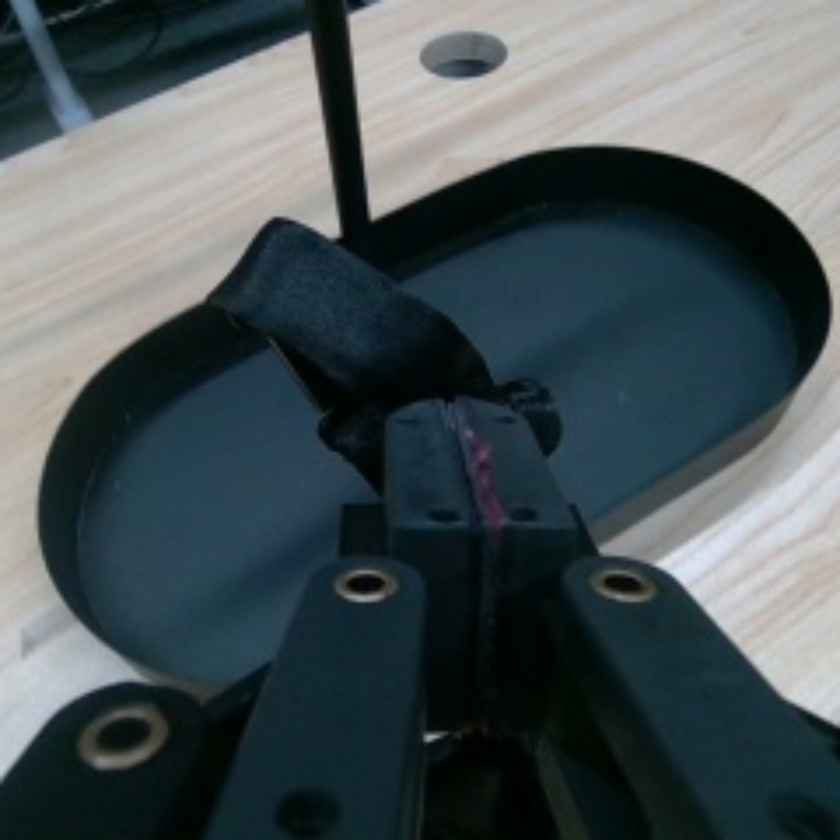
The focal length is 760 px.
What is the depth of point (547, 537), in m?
0.08
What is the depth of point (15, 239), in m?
0.38
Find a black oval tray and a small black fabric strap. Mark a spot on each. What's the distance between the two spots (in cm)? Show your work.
Black oval tray: pixel (628, 281), depth ~ 31.9 cm
Small black fabric strap: pixel (376, 355), depth ~ 12.6 cm
Offset in the image plane ~ 11.7 cm
Depth offset = 31.9 - 12.6 = 19.3 cm
Straight-line distance = sqrt(offset in the image plane**2 + depth offset**2) = sqrt(11.7**2 + 19.3**2) = 22.6 cm
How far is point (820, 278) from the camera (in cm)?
27.7
